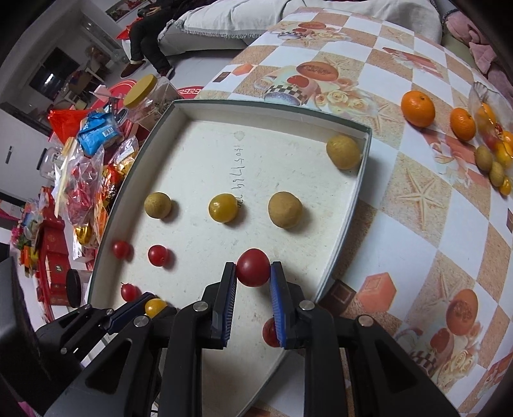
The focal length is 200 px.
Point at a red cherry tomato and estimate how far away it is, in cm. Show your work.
Location: (253, 268)
Opposite edges: (253, 248), (253, 286)
Span in the image = 286 - 248 = 38 px
Physical span: about 2.4 cm
Depth = focal length * physical span / span in the image = 200 * 2.4 / 38 = 12.6 cm
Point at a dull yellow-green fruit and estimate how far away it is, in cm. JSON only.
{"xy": [342, 149], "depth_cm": 12.7}
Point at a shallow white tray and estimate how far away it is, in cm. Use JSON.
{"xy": [189, 158], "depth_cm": 19.5}
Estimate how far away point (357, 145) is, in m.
0.131
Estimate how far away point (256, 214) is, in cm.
15.6
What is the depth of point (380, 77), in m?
0.152
